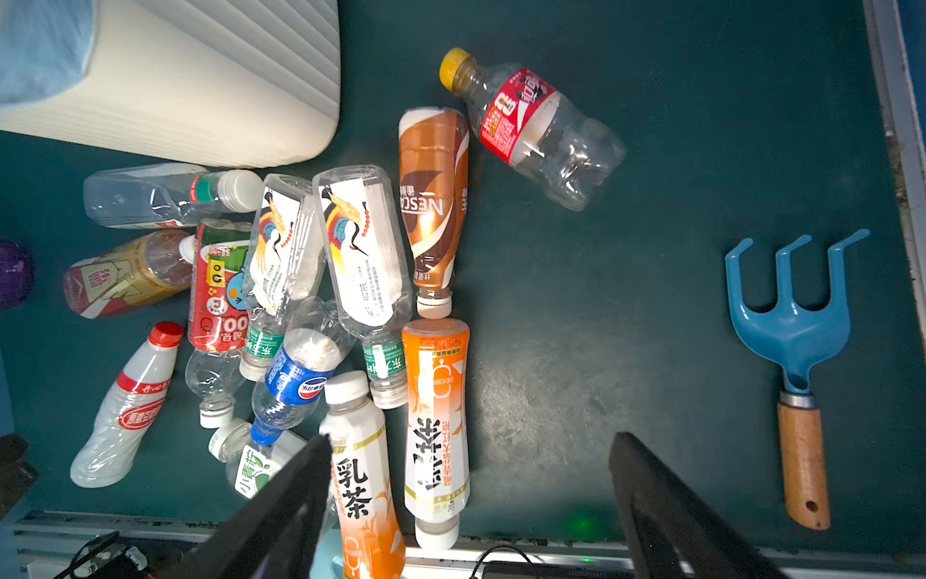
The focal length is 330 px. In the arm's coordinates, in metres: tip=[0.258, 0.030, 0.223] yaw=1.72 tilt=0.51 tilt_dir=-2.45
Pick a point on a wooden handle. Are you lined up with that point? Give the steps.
Wooden handle: at (803, 459)
Going straight down, the gripper lands at: (526, 319)
Gap right in the image ≈ 0.197 m
Gap up in the image ≈ -0.083 m
Image right, in the arm's axes = (cos(yaw), sin(yaw)) = (cos(1.72), sin(1.72)) = (-0.149, 0.989)
Image up, in the arm's axes = (-sin(yaw), cos(yaw)) = (-0.989, -0.149)
Move = gap right * image right + gap up * image up = 0.197 * (-0.149, 0.989) + (-0.083) * (-0.989, -0.149) = (0.053, 0.207) m
New position = tip + move = (0.258, 0.030) + (0.053, 0.207) = (0.311, 0.237) m
Length of the move = sqrt(0.053^2 + 0.207^2) = 0.214 m
Lined up (within 0.02 m)? 0.214 >= 0.02, so no
